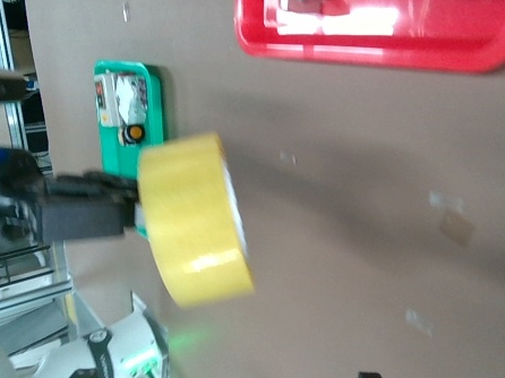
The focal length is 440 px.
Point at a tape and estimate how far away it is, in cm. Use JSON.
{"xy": [195, 231], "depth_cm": 30.6}
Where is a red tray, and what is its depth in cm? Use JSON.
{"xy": [396, 17], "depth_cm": 38.3}
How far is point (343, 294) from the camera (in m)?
0.517
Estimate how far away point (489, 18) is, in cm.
32.3
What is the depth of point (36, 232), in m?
0.323
